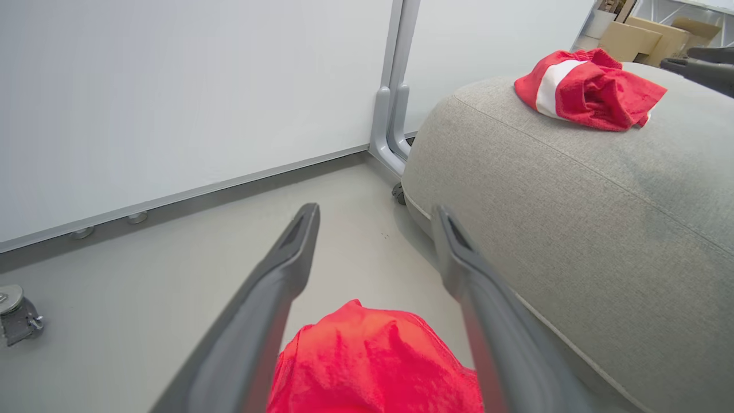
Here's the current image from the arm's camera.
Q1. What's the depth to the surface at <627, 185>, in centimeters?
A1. 32.5 cm

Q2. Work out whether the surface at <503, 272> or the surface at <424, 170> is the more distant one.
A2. the surface at <424, 170>

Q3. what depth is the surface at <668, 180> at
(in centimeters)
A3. 31.5 cm

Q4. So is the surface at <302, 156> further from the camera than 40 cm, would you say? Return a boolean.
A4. true

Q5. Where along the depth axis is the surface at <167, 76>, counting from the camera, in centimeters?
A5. 46.2 cm

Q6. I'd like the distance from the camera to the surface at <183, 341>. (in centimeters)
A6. 46.0 cm

